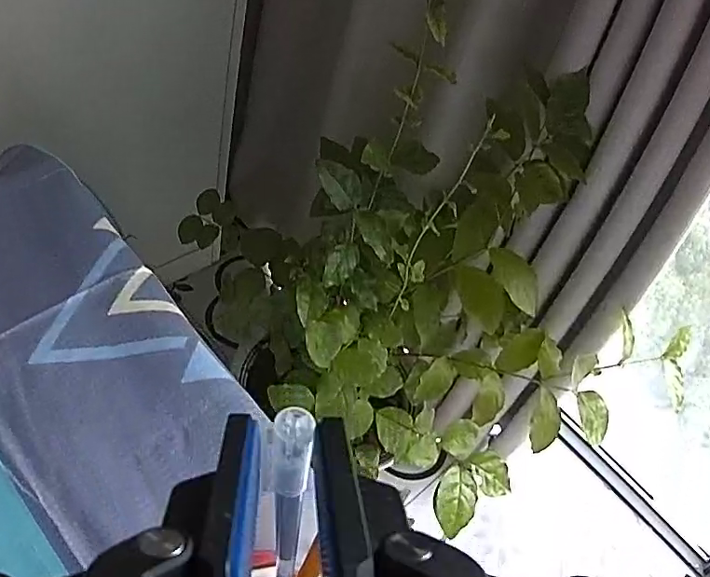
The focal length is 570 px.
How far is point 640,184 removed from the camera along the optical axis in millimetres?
540

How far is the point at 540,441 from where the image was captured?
601 mm

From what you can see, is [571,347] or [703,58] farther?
[571,347]

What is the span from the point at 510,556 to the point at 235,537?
2.985 ft

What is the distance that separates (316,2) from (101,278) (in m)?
0.543

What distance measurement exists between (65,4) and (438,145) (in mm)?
464

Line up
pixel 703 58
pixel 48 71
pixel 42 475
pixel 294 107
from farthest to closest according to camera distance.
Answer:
pixel 294 107 → pixel 48 71 → pixel 703 58 → pixel 42 475

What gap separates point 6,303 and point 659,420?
100.3cm

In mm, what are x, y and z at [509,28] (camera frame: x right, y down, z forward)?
(174, -281, 564)

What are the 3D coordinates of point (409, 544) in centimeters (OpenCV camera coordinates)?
(0.9, 3.8, 8.0)

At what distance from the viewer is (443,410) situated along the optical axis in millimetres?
724

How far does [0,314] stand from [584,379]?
0.582 meters

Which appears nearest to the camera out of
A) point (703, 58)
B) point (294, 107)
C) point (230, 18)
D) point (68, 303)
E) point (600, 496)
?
point (68, 303)

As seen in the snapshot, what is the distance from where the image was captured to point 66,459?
0.943 ft

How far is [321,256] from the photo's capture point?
0.557 metres

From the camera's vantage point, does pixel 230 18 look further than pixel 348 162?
Yes

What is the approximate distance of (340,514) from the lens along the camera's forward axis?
0.292 ft

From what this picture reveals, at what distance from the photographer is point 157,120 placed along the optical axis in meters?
0.769

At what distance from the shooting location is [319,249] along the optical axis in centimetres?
56.2

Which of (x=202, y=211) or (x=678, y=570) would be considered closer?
(x=202, y=211)

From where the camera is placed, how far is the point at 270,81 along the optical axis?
856 mm

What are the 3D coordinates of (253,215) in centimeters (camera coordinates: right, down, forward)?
(-18.5, -13.4, 103.8)

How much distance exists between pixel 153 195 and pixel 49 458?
0.647m
